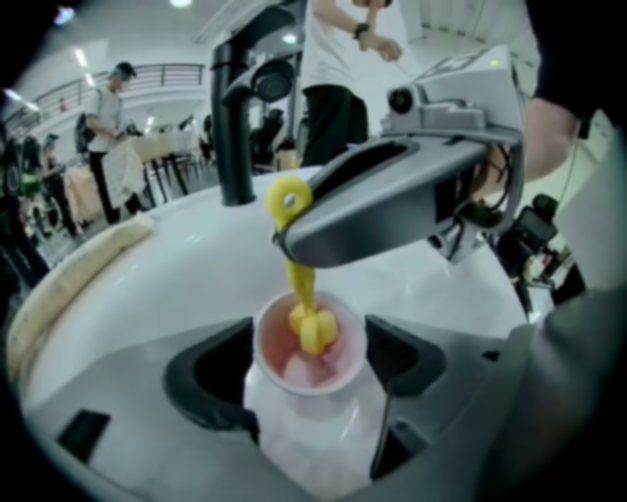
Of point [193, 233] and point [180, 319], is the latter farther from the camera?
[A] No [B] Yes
A
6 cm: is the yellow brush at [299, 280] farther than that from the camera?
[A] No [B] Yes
B
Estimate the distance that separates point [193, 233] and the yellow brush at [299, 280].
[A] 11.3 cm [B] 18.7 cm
A
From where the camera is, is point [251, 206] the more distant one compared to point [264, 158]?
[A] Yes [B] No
B
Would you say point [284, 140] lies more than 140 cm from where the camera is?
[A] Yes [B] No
A
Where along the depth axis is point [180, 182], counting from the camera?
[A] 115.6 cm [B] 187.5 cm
A
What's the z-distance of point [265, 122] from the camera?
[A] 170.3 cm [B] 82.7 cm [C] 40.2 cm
A
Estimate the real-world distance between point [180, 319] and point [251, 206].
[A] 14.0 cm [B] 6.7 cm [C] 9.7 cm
A
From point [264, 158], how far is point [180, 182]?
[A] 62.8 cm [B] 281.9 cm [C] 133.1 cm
C
